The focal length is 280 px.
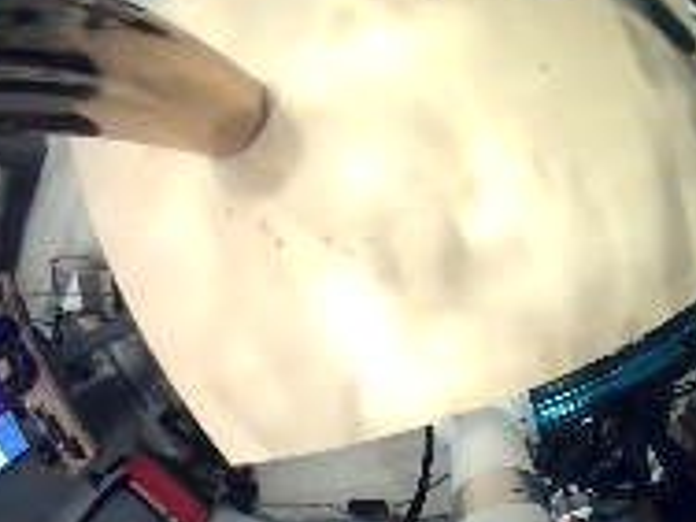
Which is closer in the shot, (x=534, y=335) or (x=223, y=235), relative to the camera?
(x=534, y=335)

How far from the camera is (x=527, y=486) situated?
178 millimetres

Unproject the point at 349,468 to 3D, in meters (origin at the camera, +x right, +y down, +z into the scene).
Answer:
(0.015, 1.049, 1.158)

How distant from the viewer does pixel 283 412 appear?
332 mm

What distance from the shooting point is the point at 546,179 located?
0.232 meters

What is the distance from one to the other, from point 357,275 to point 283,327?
0.360ft

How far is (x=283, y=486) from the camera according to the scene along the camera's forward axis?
1.279 m

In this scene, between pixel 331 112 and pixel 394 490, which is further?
pixel 394 490

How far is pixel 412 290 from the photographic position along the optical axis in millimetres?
275

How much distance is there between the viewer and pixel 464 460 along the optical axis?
0.237 m

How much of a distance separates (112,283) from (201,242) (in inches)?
63.02

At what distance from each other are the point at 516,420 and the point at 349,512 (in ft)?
4.947

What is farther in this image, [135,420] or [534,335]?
[135,420]

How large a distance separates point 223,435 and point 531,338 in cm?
46.2

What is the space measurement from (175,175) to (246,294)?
183mm

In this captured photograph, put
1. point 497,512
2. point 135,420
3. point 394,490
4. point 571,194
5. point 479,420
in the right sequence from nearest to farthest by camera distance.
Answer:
point 497,512, point 571,194, point 479,420, point 394,490, point 135,420

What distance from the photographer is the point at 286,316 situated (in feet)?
1.017

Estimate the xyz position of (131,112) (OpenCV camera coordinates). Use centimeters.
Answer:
(-14.3, -10.9, 14.8)

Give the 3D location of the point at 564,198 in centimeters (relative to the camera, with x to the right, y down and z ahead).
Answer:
(20.9, -7.0, 23.0)

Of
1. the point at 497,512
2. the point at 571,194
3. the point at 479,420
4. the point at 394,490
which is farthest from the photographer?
the point at 394,490

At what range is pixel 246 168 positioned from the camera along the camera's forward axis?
0.298m

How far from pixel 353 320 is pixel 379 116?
0.688 feet

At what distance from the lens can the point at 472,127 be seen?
9.58 inches
